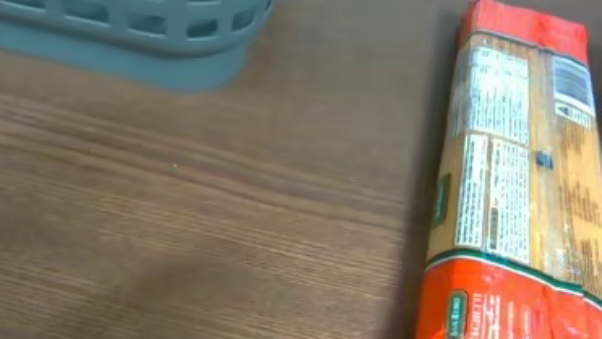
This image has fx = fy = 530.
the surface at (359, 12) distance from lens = 40.7 cm
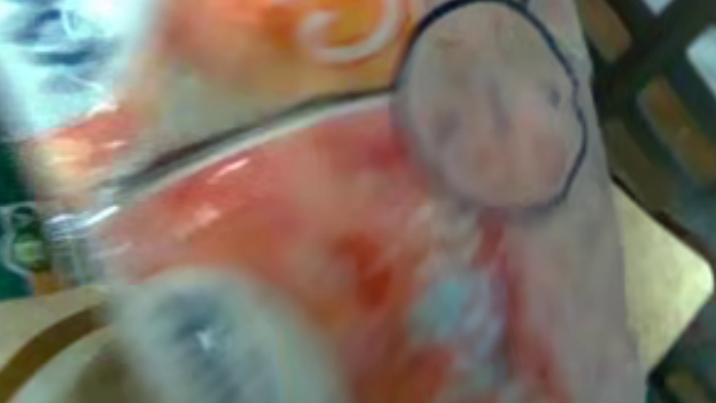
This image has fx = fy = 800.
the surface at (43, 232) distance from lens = 21.7 cm
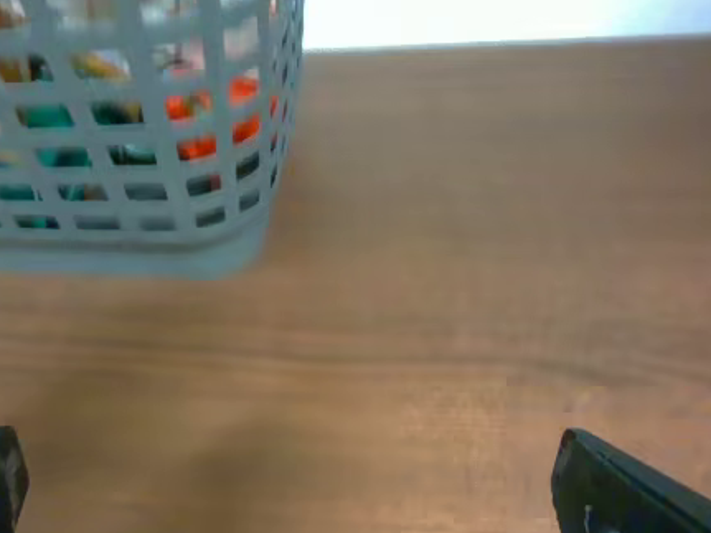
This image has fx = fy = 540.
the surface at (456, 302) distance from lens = 31.1 cm
